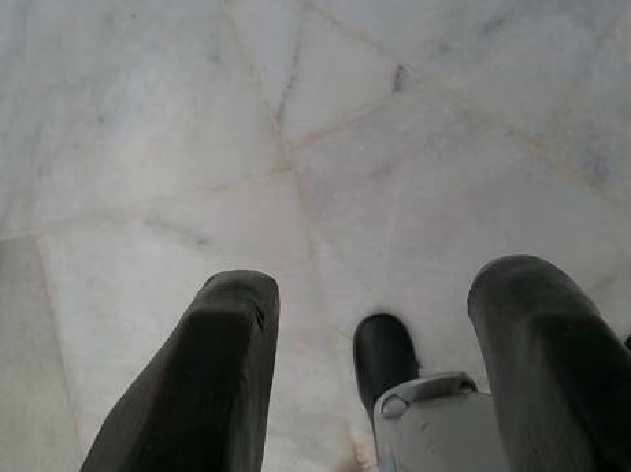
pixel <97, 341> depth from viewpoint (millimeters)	650
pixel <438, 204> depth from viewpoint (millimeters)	629
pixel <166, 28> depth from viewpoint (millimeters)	662
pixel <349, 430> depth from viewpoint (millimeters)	625
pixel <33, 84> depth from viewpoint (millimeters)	672
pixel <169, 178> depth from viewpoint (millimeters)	654
